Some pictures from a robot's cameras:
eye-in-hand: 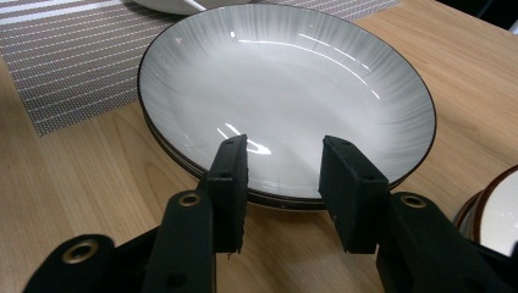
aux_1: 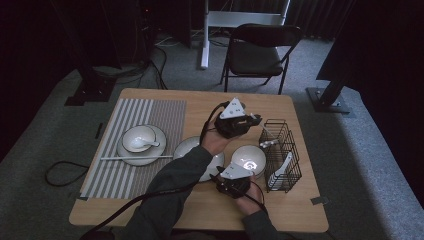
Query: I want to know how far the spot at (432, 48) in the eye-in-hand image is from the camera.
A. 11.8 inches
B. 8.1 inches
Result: A. 11.8 inches
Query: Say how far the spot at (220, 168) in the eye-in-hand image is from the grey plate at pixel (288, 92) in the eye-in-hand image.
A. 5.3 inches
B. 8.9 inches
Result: A. 5.3 inches
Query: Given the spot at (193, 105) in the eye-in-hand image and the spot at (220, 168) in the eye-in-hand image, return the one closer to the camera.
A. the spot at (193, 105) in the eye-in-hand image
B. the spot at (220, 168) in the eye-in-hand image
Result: B. the spot at (220, 168) in the eye-in-hand image
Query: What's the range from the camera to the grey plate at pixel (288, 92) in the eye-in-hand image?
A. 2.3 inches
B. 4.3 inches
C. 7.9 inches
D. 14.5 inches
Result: C. 7.9 inches
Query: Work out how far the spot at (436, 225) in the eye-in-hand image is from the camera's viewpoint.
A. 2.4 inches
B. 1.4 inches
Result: A. 2.4 inches
